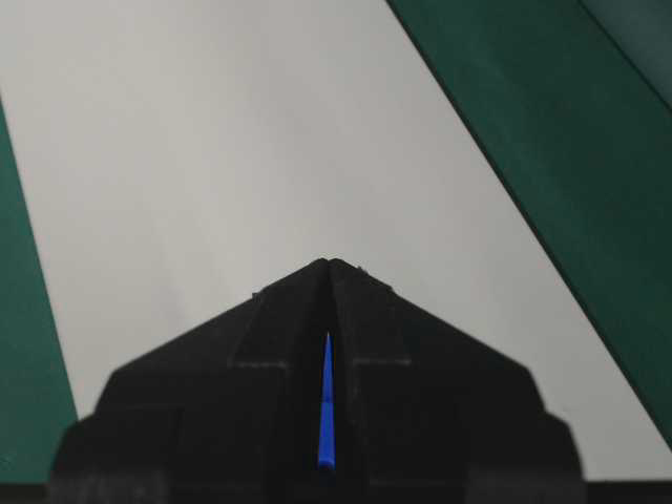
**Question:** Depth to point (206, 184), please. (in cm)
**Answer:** 35.1 cm

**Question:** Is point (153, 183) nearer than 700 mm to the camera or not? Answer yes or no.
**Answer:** Yes

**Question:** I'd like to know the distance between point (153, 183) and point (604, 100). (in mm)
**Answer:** 261 mm

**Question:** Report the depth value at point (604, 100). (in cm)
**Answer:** 39.8 cm

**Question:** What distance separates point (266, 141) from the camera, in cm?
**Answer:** 36.4 cm

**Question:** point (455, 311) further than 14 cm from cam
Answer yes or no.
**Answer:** Yes

